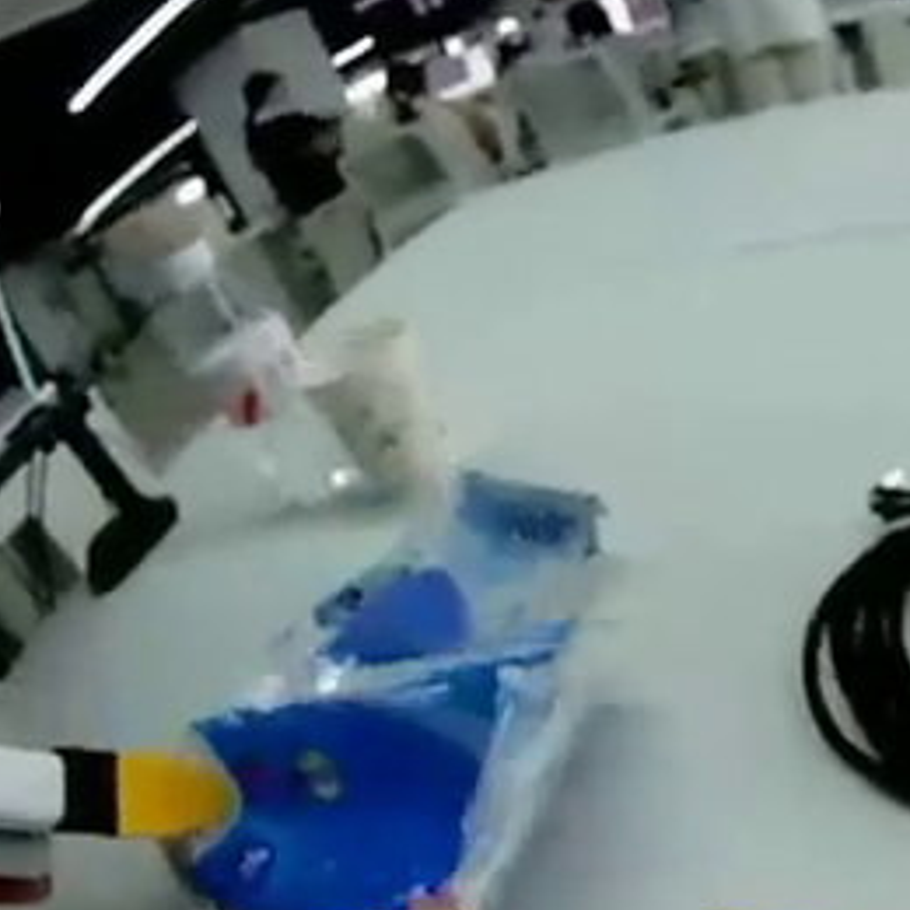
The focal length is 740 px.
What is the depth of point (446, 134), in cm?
242.2
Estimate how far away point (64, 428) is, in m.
0.650
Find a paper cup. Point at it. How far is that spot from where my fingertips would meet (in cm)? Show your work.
Where the fingertips would meet: pixel (627, 871), depth ≈ 12.8 cm
Paper cup: pixel (365, 386), depth ≈ 35.4 cm
Forward = object depth − fingertip depth = 35.4 − 12.8 = 22.6 cm
Right of the fingertips ≈ -11.2 cm
Down from the fingertips ≈ -14.7 cm
Straight-line distance = √(forward² + right² + down²) = √(22.6² + (-11.2)² + (-14.7)²) = 29.2 cm
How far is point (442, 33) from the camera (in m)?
2.787
